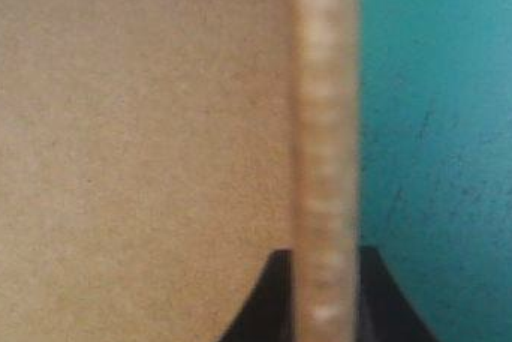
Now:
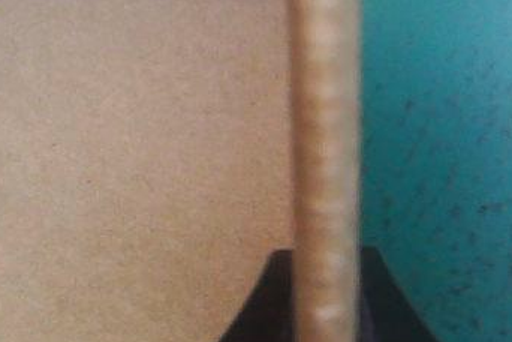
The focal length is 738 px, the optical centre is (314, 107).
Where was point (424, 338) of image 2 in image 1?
on the gripper
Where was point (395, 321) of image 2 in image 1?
on the gripper
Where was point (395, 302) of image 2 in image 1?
on the gripper
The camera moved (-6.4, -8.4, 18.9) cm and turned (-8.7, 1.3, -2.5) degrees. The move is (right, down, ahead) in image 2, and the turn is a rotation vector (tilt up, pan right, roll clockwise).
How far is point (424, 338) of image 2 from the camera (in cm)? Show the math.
Match in image 1: it moves with the camera, so can't triangulate
Estimated depth ≈ 9.1 cm
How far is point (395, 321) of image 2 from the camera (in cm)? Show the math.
Match in image 1: it moves with the camera, so can't triangulate
Estimated depth ≈ 9.4 cm
